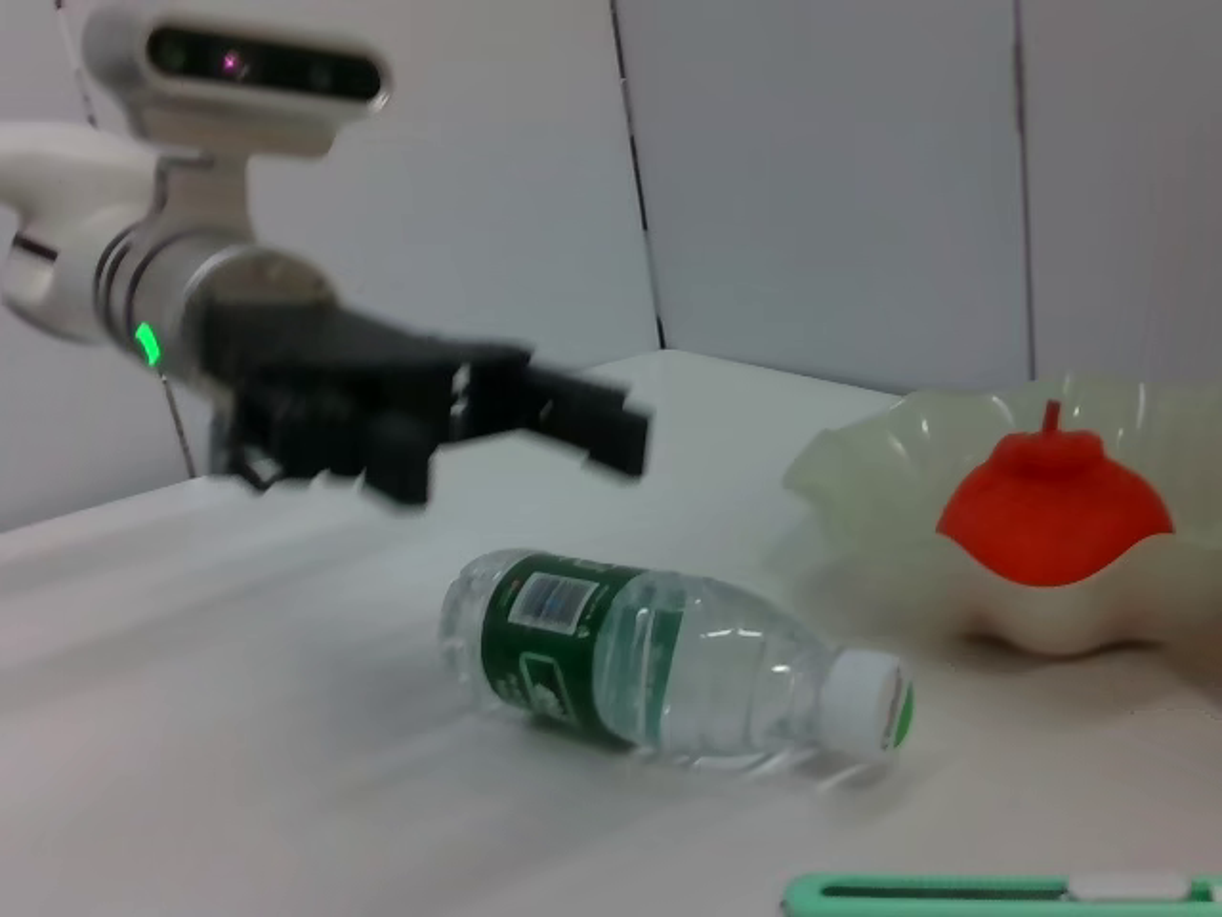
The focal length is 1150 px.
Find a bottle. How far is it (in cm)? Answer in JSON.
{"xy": [659, 660], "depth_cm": 38.2}
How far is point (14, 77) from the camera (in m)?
0.792
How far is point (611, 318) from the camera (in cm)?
103.3
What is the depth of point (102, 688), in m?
0.544
